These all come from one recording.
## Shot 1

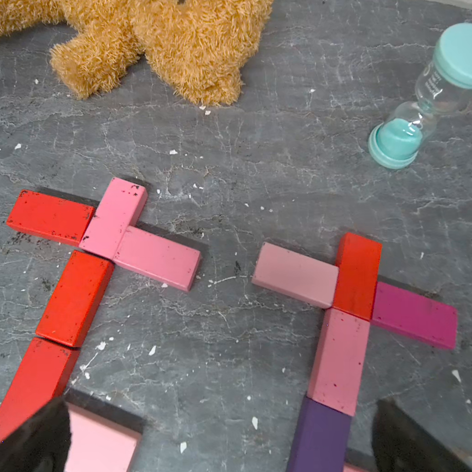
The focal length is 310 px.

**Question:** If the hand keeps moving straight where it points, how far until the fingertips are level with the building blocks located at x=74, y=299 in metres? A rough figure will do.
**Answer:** Around 0.11 meters to go.

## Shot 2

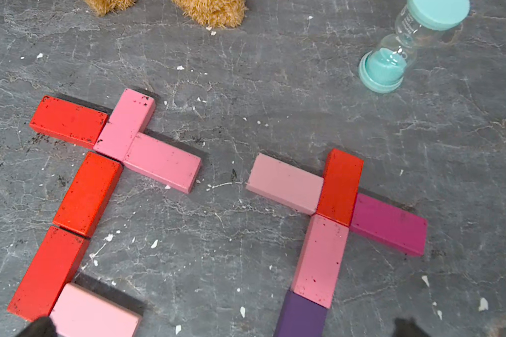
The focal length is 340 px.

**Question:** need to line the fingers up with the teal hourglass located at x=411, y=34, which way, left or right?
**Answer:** I'm going with right.

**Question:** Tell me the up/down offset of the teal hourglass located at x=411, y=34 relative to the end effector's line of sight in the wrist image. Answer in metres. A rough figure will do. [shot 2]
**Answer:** 0.04 meters up in the wrist view.

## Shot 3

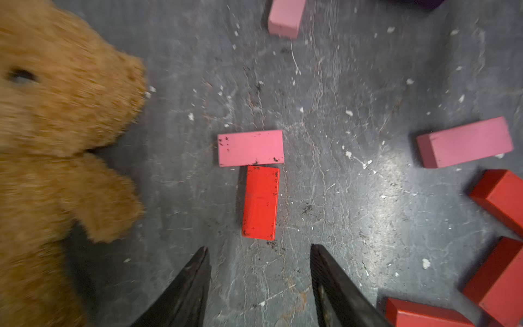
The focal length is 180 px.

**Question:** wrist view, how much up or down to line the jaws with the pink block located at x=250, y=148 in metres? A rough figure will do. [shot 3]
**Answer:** The pink block located at x=250, y=148 is 0.02 meters up.

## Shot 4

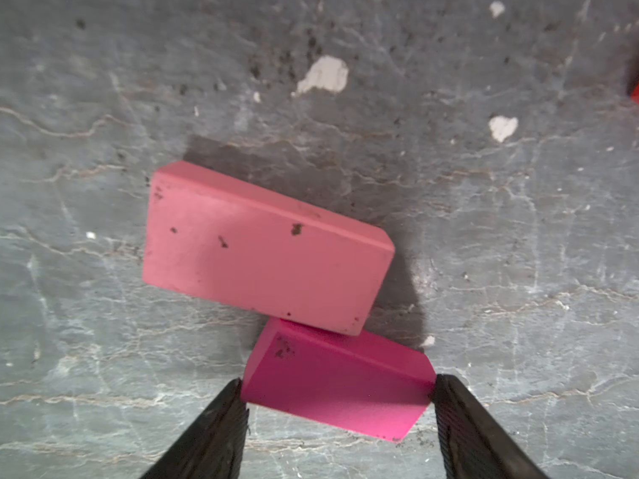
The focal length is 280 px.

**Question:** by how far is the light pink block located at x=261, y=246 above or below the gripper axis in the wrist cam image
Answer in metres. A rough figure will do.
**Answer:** 0.05 meters up in the tool frame.

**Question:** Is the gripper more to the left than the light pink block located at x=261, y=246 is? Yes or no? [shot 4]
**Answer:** no

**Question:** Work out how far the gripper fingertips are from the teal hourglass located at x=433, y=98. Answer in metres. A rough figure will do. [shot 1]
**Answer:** About 0.24 meters.

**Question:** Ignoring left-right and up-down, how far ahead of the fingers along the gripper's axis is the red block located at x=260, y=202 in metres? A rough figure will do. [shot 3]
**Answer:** Around 0.06 meters forward.

